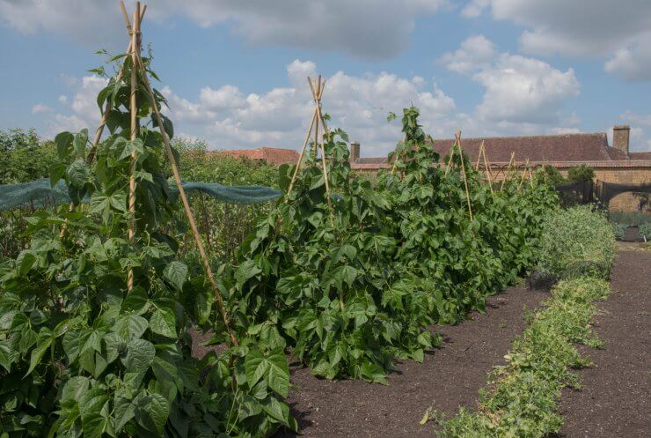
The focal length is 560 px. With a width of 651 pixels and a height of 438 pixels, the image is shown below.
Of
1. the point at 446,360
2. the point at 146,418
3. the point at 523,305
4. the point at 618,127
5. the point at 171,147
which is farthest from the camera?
the point at 618,127

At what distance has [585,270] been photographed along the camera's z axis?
800 centimetres

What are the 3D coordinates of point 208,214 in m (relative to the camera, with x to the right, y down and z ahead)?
(-1.51, -0.06, 7.25)

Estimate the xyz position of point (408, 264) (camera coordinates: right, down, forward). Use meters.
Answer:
(0.83, 0.46, 5.57)

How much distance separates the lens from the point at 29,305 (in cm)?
240

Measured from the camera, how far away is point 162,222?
2611mm

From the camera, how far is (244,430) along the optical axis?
9.29ft

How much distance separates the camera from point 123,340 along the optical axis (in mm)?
2129

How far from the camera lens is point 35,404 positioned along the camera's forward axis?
2.48 metres

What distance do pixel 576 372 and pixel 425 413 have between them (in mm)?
1595

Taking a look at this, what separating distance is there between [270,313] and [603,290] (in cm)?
516

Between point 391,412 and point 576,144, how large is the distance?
3026 centimetres

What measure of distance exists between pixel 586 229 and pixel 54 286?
735 centimetres

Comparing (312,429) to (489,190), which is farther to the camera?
(489,190)

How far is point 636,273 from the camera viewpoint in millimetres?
9062

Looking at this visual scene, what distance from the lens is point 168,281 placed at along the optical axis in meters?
2.48

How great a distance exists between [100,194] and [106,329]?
23.3 inches

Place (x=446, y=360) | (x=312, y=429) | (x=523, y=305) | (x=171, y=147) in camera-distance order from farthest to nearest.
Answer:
(x=523, y=305), (x=446, y=360), (x=312, y=429), (x=171, y=147)

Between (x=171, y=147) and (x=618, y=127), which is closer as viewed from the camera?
(x=171, y=147)

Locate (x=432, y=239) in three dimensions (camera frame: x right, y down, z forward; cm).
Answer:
(108, 20, 563)

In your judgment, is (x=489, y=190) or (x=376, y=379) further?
(x=489, y=190)

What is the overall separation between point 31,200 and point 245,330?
1753 mm

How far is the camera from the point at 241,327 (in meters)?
4.10
